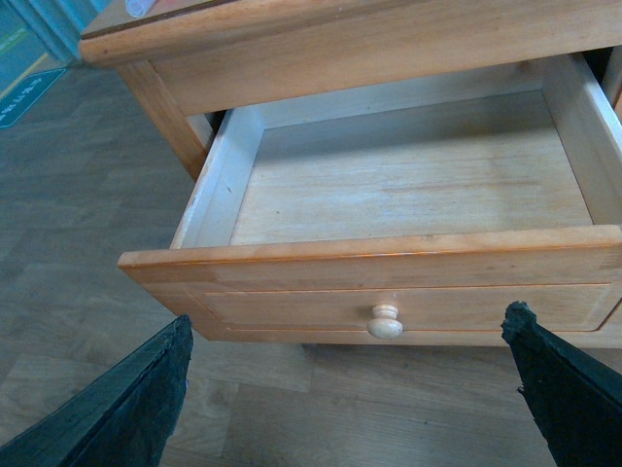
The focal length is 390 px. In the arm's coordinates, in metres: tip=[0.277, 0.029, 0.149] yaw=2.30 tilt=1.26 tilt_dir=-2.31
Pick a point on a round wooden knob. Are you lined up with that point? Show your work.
Round wooden knob: pixel (383, 326)
Where the gripper would land if lowered straight down: below the picture
Gap right in the picture ≈ -0.002 m
Gap up in the picture ≈ 0.080 m
Picture right, in the arm's axes = (cos(yaw), sin(yaw)) = (cos(2.30), sin(2.30)) = (-0.666, 0.746)
Picture up, in the arm's axes = (-sin(yaw), cos(yaw)) = (-0.746, -0.666)
Move = gap right * picture right + gap up * picture up = -0.002 * (-0.666, 0.746) + 0.080 * (-0.746, -0.666) = (-0.058, -0.055) m
Target = tip + move = (0.277, 0.029) + (-0.058, -0.055) = (0.219, -0.026) m
Length of the move = sqrt((-0.058)^2 + (-0.055)^2) = 0.080 m
Lined up (within 0.02 m)? 0.080 >= 0.02, so no
